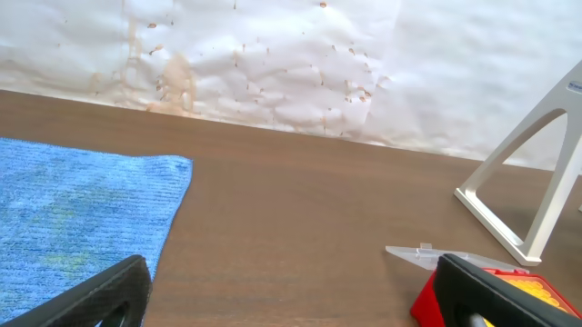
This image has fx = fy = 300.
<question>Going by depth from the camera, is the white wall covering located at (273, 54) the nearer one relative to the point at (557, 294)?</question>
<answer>Nope.</answer>
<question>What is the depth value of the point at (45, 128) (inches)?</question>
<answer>18.1 inches.</answer>
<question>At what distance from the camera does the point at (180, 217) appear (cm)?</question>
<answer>35.0 centimeters.</answer>
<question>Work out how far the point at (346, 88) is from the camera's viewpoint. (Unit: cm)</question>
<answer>60.6 centimeters.</answer>
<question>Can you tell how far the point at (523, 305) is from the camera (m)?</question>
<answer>0.063 meters.</answer>
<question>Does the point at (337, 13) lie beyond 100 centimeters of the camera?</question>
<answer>Nope.</answer>
